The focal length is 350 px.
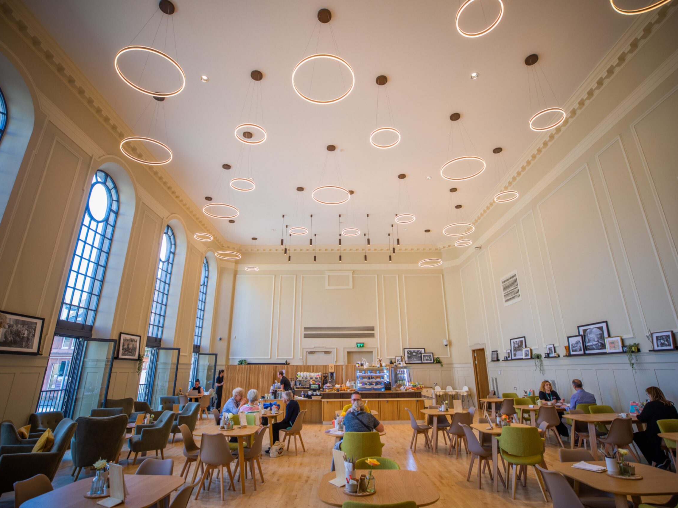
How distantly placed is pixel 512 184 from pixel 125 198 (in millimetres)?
11382

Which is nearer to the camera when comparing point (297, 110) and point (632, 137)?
point (632, 137)

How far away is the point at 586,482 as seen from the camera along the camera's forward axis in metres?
2.93

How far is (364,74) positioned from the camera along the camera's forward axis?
7.27 m

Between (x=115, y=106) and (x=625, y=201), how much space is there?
435 inches

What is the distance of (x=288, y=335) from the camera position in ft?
51.5

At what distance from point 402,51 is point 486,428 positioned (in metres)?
6.79

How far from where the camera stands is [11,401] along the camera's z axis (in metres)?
5.61

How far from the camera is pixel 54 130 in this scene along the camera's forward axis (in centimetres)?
654

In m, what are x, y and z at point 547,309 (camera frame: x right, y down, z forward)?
(5.54, 1.47, 9.39)

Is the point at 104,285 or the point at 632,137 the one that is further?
the point at 104,285

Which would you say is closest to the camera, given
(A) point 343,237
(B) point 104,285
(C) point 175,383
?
(B) point 104,285

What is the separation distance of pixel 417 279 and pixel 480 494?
39.6 ft

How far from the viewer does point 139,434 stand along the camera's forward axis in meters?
6.26

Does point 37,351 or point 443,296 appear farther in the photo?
point 443,296

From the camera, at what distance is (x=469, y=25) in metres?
6.00

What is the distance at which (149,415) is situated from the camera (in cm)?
736

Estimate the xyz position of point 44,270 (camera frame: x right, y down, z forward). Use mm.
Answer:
(-5516, 318, 6392)

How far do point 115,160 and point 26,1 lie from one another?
11.3 ft

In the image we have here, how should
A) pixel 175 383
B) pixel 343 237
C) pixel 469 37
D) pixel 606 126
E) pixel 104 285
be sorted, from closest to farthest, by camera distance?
pixel 469 37, pixel 606 126, pixel 104 285, pixel 175 383, pixel 343 237

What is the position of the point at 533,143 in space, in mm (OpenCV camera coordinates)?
(5224, -2970, 9493)

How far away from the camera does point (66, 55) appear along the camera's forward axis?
21.6 feet

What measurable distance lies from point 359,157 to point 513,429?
770 cm
